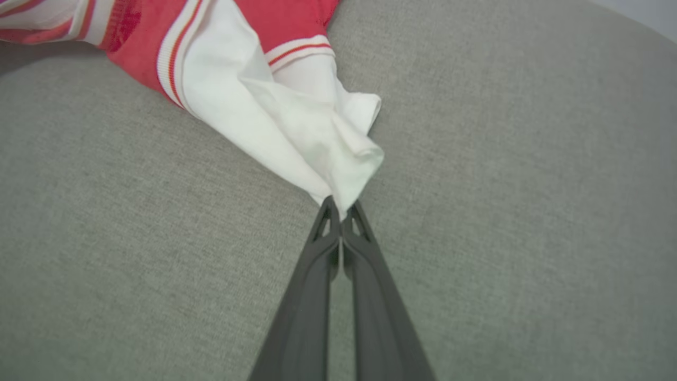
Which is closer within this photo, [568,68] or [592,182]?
[592,182]

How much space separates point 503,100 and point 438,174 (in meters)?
0.079

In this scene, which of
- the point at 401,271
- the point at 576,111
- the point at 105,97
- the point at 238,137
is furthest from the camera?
the point at 576,111

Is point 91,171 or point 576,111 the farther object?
point 576,111

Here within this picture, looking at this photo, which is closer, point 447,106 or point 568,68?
point 447,106

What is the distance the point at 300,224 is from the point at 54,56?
0.211m

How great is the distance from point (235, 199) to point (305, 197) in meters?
0.039

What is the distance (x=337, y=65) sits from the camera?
17.5 centimetres

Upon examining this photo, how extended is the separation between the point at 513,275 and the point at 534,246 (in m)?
0.023

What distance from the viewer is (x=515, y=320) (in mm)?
133

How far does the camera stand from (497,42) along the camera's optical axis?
19.8 cm

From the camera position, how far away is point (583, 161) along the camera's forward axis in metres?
0.168

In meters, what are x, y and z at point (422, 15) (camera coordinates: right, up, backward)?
(0.067, 0.136, -0.201)

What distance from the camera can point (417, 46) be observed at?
18.7 cm

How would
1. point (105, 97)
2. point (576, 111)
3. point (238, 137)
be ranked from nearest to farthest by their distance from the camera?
point (238, 137) < point (105, 97) < point (576, 111)

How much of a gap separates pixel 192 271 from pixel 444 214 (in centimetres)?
14.1

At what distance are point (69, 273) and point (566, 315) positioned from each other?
27.3 cm

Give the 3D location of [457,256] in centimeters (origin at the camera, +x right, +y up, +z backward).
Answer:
(6.7, -3.8, -14.2)

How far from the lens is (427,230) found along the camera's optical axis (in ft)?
0.476

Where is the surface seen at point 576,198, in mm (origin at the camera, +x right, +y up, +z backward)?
(152, -6, -158)

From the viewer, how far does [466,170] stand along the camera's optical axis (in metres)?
0.158

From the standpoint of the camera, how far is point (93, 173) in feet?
0.480

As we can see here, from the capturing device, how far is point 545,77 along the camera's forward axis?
0.622 ft
